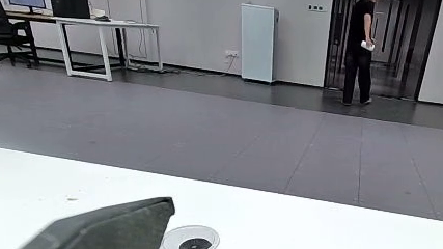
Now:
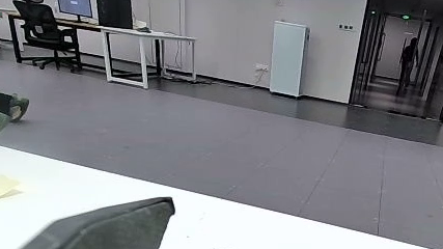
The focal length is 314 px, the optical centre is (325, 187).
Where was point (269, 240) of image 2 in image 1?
[239, 214]
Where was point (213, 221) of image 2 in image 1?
[180, 200]
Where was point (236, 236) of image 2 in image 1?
[204, 212]
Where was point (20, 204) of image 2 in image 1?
out of view
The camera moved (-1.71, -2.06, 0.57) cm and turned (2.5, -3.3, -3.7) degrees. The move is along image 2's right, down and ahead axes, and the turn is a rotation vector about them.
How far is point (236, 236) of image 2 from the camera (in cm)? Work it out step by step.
Same point in image 1: (204, 212)
Lens distortion: small
Corrected for the turn = (204, 212) rotated by (-2.5, 3.3, 3.7) degrees = (222, 218)
Shift in y = 218 - 236 = -18 px
Pixels from centre = 218 - 187 = 31 px
Depth = (focal length × move down - pixels from centre × move ahead) / shift = (314 × (-2.06) - 31 × 0.57) / (-18) = (-646.84 - 17.67) / (-18) = -664.51 / (-18) = 36.9 cm
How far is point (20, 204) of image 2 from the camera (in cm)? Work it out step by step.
Same point in image 1: out of view, so can't triangulate
Estimated depth ≈ 36.4 cm
